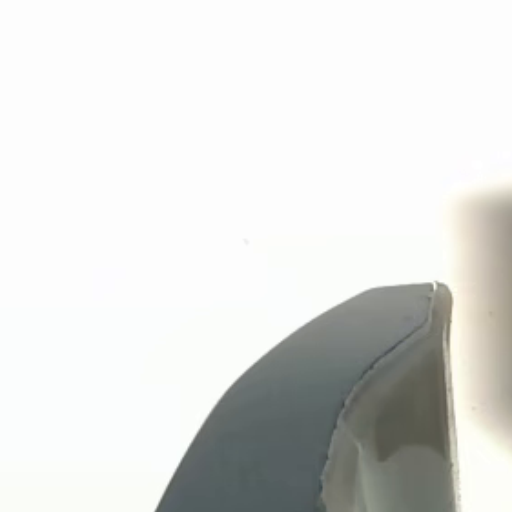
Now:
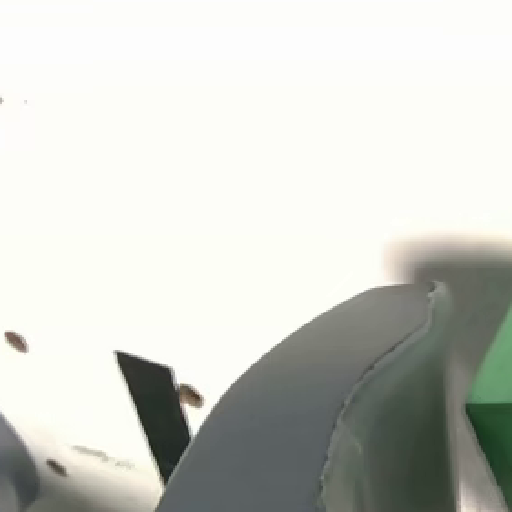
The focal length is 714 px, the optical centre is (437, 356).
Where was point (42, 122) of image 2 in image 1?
hidden
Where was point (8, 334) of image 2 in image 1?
out of view
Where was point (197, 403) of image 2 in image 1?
out of view
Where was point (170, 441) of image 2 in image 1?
out of view
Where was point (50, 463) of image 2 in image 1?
out of view
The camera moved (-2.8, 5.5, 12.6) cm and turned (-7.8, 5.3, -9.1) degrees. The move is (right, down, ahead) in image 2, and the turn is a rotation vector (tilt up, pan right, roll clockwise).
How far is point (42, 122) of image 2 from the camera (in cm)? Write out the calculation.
Match in image 1: hidden, so can't triangulate
Estimated depth: about 15.8 cm
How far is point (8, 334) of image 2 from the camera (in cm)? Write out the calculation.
Match in image 1: out of view, so can't triangulate
Estimated depth: about 21.9 cm
